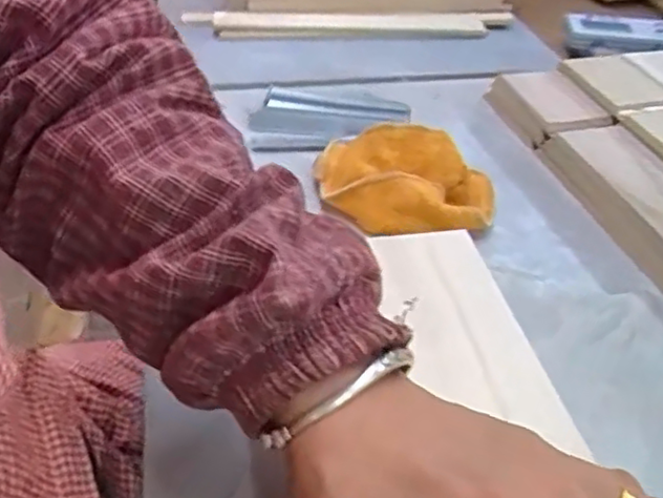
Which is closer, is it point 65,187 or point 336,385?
point 336,385

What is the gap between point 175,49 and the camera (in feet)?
0.823

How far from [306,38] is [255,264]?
1.805 ft

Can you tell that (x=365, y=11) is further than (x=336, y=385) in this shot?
Yes

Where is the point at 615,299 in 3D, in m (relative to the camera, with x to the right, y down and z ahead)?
(0.172, 0.031, 0.417)

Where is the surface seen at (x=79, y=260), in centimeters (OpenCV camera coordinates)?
(-9.3, 0.4, 25.4)

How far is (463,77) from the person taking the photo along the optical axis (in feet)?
2.170

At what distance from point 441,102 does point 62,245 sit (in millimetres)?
453

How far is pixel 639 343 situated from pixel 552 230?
0.116 metres

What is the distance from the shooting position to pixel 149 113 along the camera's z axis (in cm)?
23.3

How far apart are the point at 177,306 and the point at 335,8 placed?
1.917 ft

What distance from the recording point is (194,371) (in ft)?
0.732

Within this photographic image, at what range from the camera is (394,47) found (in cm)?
70.2

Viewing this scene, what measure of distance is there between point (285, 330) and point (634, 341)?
25.2cm

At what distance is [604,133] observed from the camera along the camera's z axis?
53.0 cm

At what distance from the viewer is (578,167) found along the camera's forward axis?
513 millimetres

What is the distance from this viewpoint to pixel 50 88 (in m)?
0.227

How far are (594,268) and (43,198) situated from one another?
33.9cm

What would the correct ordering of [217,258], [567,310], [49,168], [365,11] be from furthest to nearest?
[365,11] → [567,310] → [49,168] → [217,258]

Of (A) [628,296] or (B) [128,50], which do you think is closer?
(B) [128,50]

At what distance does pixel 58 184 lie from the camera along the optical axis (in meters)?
0.244

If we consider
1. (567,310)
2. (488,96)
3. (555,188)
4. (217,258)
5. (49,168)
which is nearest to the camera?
(217,258)

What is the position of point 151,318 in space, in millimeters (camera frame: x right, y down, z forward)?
(-60, 23, 231)
